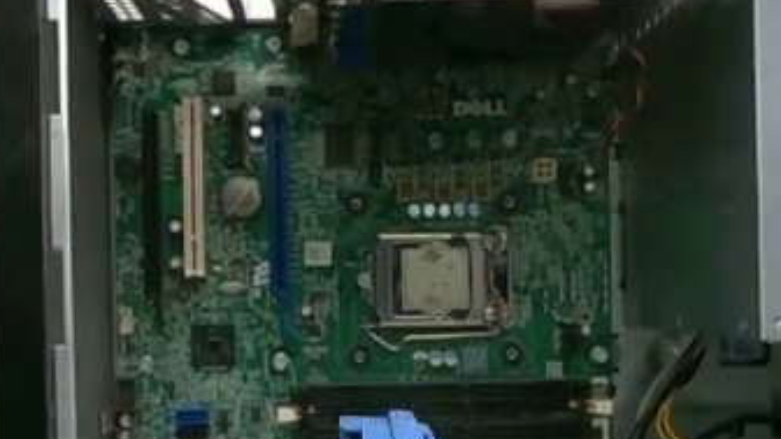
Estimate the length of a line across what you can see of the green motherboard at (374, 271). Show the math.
Actual span ≈ 24.5 cm
Endpoints: (118, 274), (613, 270)
Apparent span = √((613 − 118)² + (274 − 270)²) = 495 px
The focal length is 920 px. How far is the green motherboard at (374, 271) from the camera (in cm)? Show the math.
Distance = focal length × actual span ÷ apparent span = 920 × 24.5 ÷ 495 = 45.5 cm
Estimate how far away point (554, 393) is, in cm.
45.0
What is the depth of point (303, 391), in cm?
45.3
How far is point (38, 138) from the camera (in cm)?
29.6
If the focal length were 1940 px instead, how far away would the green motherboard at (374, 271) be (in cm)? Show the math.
Distance = focal length × actual span ÷ apparent span = 1940 × 24.5 ÷ 495 = 96.0 cm
